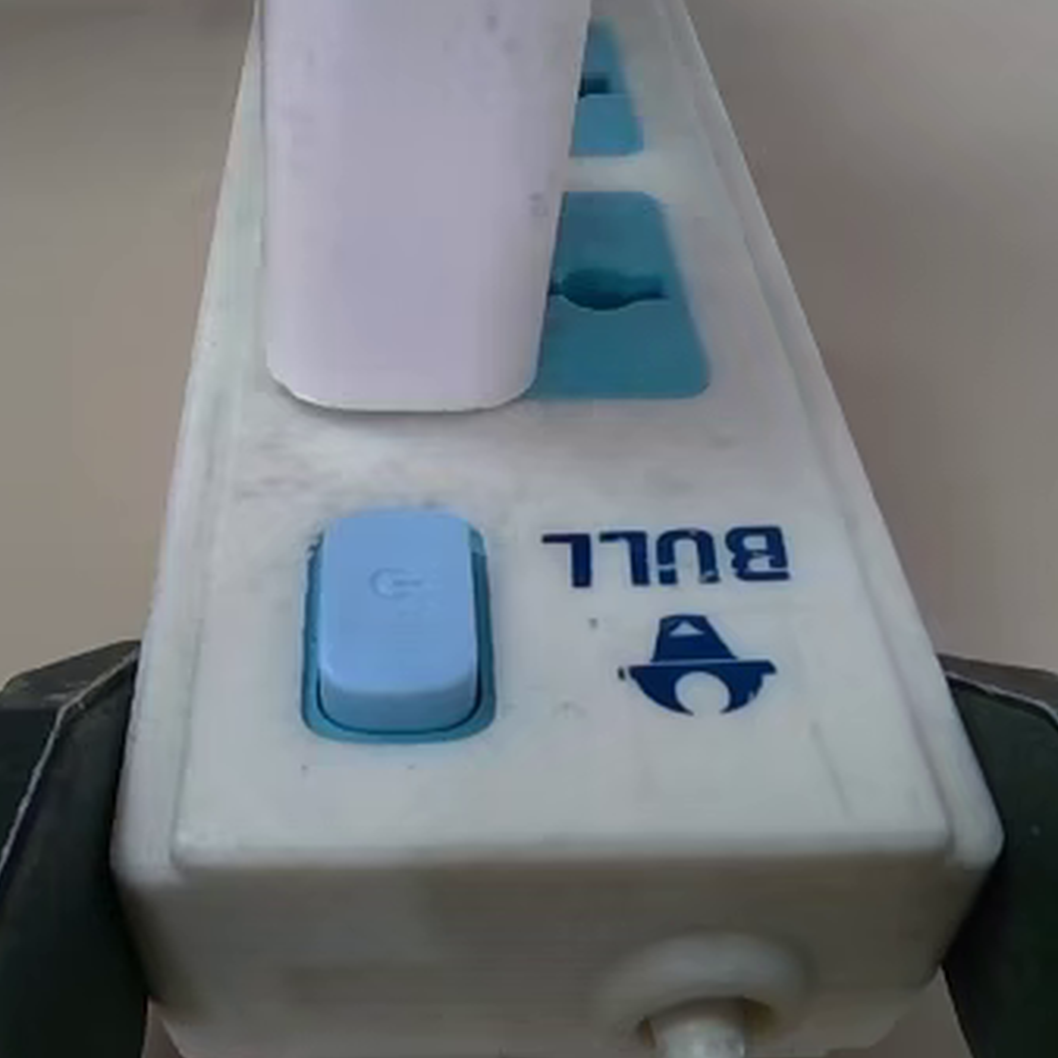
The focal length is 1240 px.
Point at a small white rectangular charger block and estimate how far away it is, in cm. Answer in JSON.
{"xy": [406, 117], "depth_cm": 8.1}
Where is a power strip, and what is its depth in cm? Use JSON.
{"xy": [538, 572], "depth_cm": 8.8}
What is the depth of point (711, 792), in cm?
7.5
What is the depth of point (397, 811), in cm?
7.5
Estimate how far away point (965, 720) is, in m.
0.083
